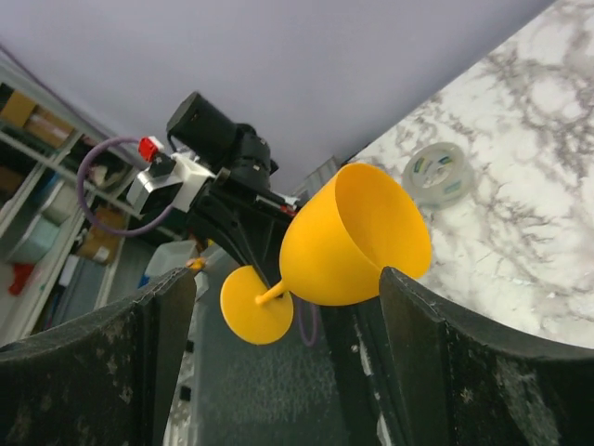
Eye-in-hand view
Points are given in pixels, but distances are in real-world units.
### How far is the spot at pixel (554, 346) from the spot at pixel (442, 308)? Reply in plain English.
Looks like 2.8 centimeters.

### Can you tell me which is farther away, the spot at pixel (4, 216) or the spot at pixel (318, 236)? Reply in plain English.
The spot at pixel (4, 216) is deeper.

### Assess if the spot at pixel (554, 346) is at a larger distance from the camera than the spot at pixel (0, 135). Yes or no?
No.

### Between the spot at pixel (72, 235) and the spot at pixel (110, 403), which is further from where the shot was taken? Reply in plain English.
Looks like the spot at pixel (72, 235).

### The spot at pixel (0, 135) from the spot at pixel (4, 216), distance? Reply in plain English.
Estimated: 47.3 centimeters.

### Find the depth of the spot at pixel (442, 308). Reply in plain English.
Looks like 9.3 centimeters.

